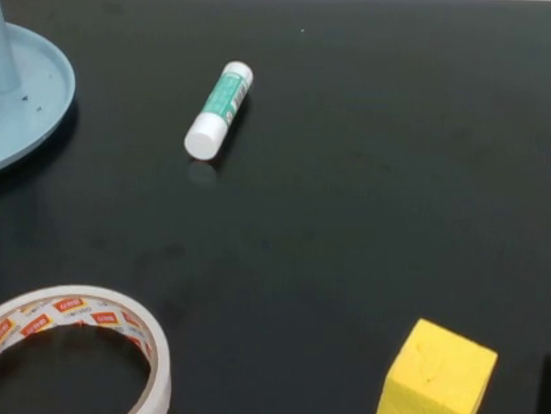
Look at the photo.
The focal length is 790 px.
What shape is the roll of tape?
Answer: The roll of tape is ring-shaped.
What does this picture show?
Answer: A dark tabletop holds a white and green glue stick, a roll of tape, a yellow block and part of a light blue object with a round base.
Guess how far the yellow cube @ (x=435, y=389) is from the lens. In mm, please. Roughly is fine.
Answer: 319mm.
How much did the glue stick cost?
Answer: Can't tell from the photo.
